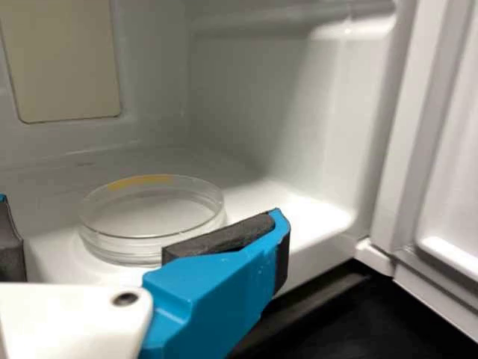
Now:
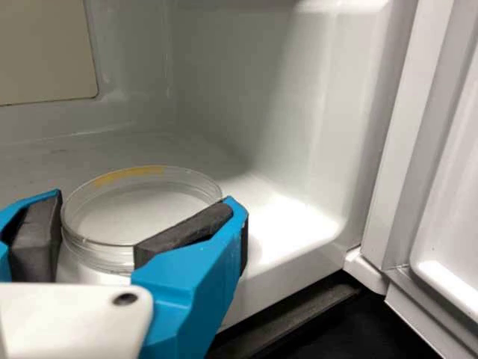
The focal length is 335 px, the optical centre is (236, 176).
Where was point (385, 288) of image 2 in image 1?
[393, 269]
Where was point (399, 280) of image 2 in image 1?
[406, 258]
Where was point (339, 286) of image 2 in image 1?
[351, 274]
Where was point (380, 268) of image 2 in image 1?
[388, 251]
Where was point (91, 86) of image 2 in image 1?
[115, 105]
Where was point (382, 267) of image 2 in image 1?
[390, 250]
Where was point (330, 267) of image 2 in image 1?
[341, 256]
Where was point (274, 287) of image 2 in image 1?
[300, 269]
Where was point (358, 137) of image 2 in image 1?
[366, 139]
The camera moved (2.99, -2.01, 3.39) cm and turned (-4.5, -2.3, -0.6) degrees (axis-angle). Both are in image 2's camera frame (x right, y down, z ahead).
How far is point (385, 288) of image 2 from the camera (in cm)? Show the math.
Match in image 1: (393, 269)
Lens distortion: small
With the camera's turn undone = (393, 269) rotated by (4.5, 2.3, 0.6) degrees = (406, 244)
Disparity in y = 244 - 288 = -44 px
Pixels from centre = 244 - 176 = 68 px
Depth = (focal length × move down - pixels from centre × move ahead) / disparity = (335 × (-2.01) - 68 × 3.39) / (-44) = (-673.35 - 230.52) / (-44) = -903.87 / (-44) = 20.5 cm
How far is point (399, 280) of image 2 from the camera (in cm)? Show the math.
Match in image 1: (406, 258)
Lens distortion: small
With the camera's turn undone = (406, 258) rotated by (4.5, 2.3, 0.6) degrees = (420, 234)
Disparity in y = 234 - 280 = -46 px
Pixels from centre = 234 - 176 = 58 px
Depth = (focal length × move down - pixels from centre × move ahead) / disparity = (335 × (-2.01) - 58 × 3.39) / (-46) = (-673.35 - 196.62) / (-46) = -869.97 / (-46) = 18.9 cm
